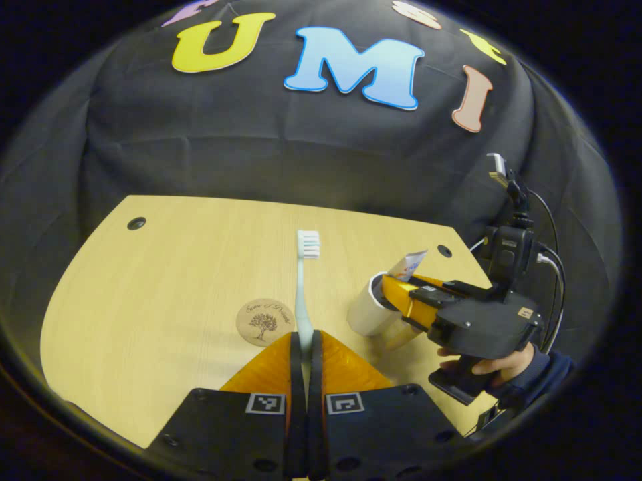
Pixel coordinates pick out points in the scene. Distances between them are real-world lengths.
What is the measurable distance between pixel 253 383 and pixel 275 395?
1.8 cm

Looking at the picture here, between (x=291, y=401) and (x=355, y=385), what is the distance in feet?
0.100

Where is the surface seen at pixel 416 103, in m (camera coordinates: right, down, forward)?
(0.293, -0.457, 0.463)

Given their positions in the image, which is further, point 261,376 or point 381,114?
point 381,114

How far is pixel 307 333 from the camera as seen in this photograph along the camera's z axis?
0.428 feet

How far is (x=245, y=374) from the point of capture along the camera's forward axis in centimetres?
7.9

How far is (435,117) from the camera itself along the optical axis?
490 mm

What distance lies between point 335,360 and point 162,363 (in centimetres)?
35.6

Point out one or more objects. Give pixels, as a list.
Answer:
- cup (368,310)
- coaster (264,322)

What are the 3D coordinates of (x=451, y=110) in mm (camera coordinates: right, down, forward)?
(425, -467, 461)

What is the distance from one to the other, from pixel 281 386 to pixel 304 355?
1.58 inches

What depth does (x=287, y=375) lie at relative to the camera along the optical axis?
0.270ft

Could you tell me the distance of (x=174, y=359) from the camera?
25.4 cm

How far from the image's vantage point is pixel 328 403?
0.187ft

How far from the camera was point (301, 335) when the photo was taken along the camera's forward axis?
0.421ft

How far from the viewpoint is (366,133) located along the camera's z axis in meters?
0.564
